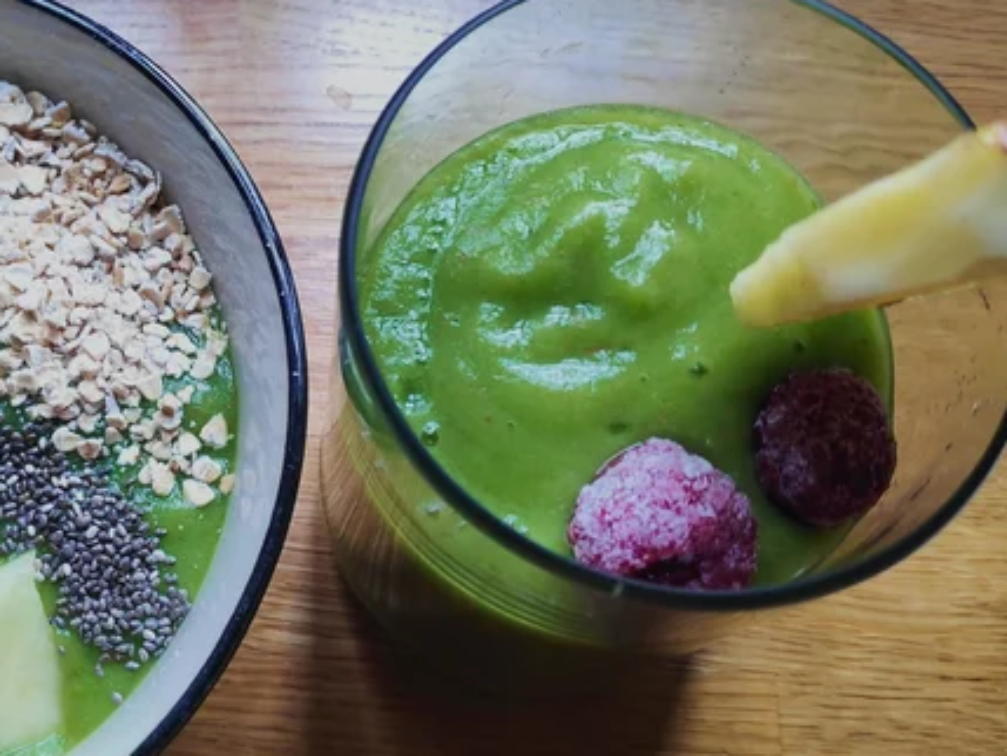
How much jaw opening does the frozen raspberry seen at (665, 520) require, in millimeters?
24 millimeters
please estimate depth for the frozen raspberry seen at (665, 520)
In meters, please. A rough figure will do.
0.28 meters
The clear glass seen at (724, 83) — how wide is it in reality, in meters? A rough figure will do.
0.10 meters
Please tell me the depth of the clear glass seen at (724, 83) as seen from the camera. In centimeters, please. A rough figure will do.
32 centimeters
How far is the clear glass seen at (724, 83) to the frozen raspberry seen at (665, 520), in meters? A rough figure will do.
0.08 meters
